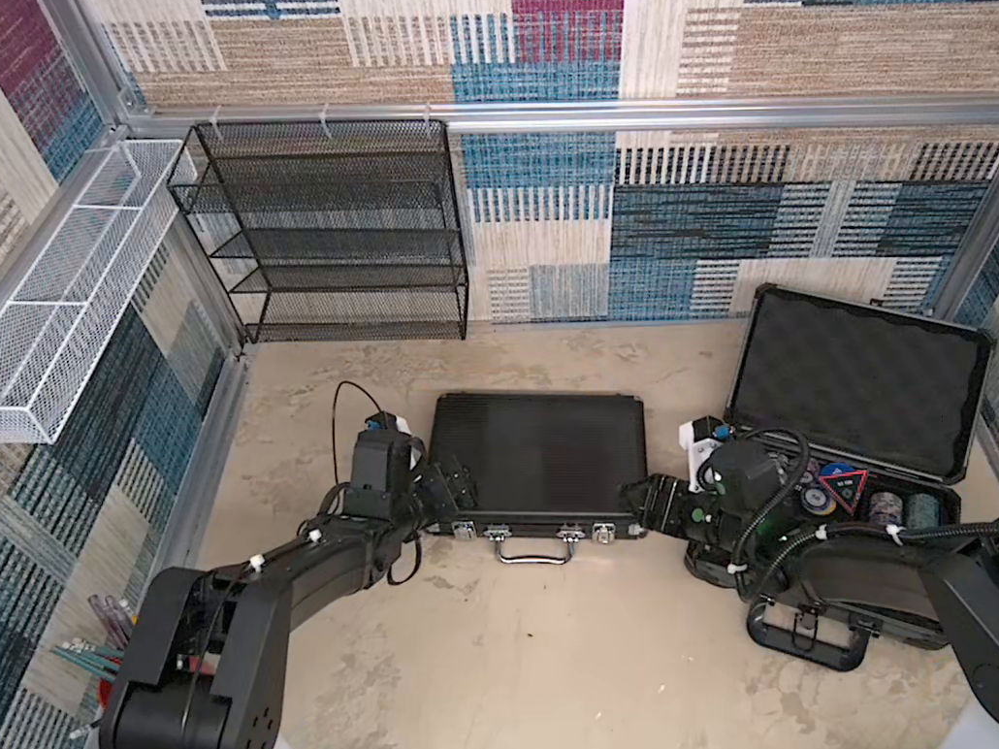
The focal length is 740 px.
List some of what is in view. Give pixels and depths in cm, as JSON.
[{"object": "black wire mesh shelf", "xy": [317, 229], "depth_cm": 111.8}, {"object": "white wire mesh basket", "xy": [23, 375], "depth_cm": 71.9}]
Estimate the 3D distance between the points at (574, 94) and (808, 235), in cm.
44.3
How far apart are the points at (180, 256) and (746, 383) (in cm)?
85.2
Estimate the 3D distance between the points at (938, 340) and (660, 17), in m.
0.556
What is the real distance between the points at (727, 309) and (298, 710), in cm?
88.3
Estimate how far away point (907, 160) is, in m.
1.044
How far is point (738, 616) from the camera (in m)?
0.915
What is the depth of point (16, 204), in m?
0.780
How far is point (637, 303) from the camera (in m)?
1.245
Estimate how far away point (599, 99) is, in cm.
96.0
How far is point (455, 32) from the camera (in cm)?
88.7
